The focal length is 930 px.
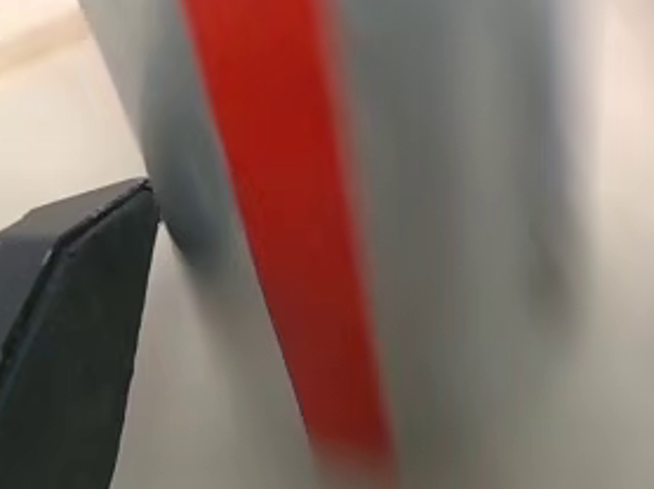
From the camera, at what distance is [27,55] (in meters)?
0.165

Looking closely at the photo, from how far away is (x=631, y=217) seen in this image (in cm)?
12.1

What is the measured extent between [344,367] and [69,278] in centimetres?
2.6

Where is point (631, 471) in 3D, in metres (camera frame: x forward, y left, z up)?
(0.100, -0.033, -0.024)

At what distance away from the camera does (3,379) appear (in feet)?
0.217

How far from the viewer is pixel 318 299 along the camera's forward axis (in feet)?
0.249

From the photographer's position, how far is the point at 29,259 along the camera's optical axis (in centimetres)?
7.6

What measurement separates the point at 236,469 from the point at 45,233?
3.8cm

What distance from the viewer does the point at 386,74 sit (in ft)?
0.211

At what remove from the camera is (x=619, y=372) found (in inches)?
4.22

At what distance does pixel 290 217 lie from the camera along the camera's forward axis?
0.069 meters

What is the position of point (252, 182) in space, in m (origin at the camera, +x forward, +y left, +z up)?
(0.068, 0.005, 0.005)

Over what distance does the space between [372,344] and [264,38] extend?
0.032 meters

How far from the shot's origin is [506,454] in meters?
0.103

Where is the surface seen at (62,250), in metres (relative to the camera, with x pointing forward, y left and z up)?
(0.078, 0.022, 0.000)
